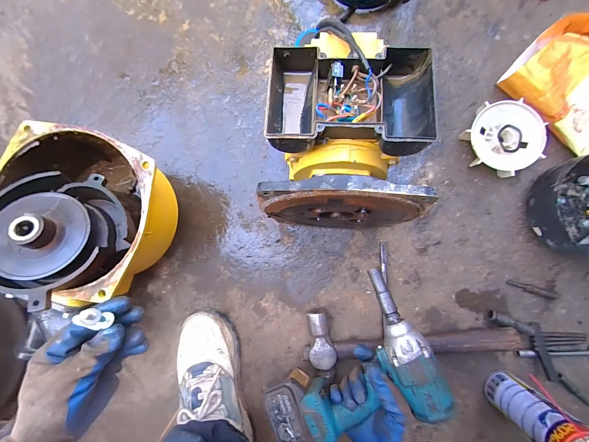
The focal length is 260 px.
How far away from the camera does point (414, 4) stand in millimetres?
540

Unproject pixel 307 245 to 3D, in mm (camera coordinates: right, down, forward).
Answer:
(25, 47, 519)

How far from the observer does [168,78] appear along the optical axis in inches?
21.74

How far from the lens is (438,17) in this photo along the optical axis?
20.97 inches

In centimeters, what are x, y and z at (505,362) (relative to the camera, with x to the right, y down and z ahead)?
(38.6, 26.0, 48.4)

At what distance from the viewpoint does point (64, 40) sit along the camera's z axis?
0.570 metres

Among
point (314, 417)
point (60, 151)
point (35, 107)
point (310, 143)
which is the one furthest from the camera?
point (35, 107)

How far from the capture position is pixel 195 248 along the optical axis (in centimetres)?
53.1

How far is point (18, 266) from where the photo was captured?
13.51 inches

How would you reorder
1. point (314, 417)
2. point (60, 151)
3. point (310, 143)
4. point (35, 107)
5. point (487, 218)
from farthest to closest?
point (35, 107) → point (487, 218) → point (60, 151) → point (314, 417) → point (310, 143)

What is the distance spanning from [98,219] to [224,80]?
36.1 cm

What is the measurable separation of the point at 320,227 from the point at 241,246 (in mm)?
162

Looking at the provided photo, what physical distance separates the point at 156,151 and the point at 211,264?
0.262 meters

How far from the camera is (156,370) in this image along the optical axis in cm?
52.2

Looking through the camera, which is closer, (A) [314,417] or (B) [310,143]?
(B) [310,143]

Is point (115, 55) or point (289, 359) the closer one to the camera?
point (289, 359)

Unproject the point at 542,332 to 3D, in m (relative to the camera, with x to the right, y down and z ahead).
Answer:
(0.449, 0.202, 0.478)

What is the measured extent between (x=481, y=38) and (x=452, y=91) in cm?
12.6

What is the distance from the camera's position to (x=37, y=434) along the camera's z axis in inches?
9.58

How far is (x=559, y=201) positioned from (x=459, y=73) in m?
0.315

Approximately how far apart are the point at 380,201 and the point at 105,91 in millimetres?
619

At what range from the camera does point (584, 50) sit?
494 millimetres

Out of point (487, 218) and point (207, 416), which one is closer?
point (207, 416)
